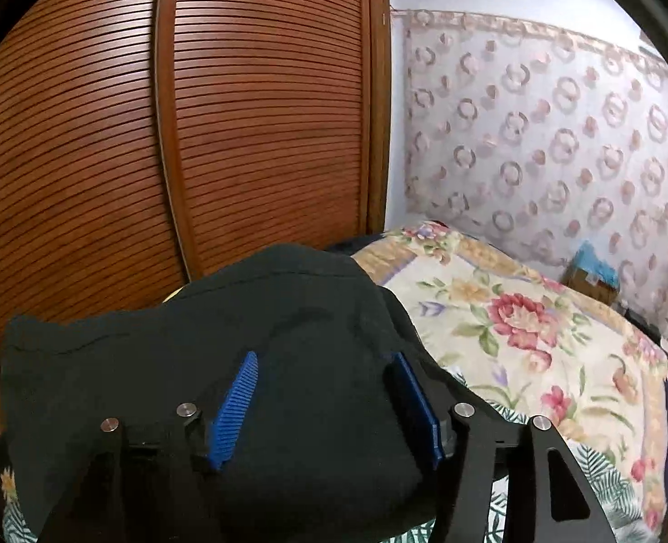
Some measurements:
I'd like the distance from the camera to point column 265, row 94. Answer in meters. 0.642 meters.
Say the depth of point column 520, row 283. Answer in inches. 31.2 inches.
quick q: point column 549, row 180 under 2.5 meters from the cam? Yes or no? Yes.
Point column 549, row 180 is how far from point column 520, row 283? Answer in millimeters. 862 millimeters.
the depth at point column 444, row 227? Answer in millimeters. 1065 millimeters.
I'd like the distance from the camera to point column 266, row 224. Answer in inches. 32.3 inches.
